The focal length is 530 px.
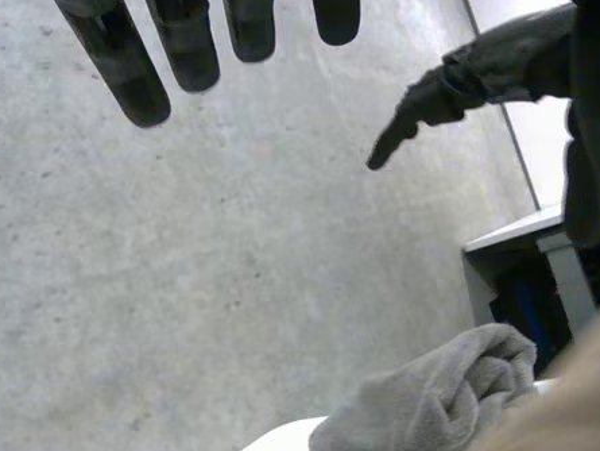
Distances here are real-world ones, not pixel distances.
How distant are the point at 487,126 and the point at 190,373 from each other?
1.908m

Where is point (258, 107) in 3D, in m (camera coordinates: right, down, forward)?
(-0.082, -0.236, 1.080)

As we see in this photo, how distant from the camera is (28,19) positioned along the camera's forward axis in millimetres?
758

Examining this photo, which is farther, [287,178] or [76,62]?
[287,178]

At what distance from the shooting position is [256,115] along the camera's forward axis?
3.504 feet

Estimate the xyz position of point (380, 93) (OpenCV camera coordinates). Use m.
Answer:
(0.237, -0.383, 1.537)

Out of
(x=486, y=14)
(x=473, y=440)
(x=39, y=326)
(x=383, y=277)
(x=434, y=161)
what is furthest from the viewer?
(x=486, y=14)

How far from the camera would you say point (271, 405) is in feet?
2.839

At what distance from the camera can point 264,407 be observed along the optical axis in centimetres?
85.5

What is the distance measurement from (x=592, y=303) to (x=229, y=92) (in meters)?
1.130

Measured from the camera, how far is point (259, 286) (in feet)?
3.043

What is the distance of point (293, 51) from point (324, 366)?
718 millimetres

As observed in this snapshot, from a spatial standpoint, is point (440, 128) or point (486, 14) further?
point (486, 14)

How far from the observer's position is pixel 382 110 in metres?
1.511

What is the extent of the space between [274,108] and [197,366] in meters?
0.571

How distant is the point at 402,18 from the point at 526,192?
3.624 ft

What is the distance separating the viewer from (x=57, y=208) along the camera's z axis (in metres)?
0.702

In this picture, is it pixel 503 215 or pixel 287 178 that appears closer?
pixel 287 178

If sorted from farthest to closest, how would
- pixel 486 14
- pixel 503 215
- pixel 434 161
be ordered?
pixel 486 14, pixel 503 215, pixel 434 161

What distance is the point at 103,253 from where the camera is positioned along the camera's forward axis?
0.730 meters

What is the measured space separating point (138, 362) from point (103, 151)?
0.299m

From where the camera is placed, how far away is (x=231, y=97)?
40.44 inches

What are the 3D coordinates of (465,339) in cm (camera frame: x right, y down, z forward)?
(16.8, 11.6, 52.1)
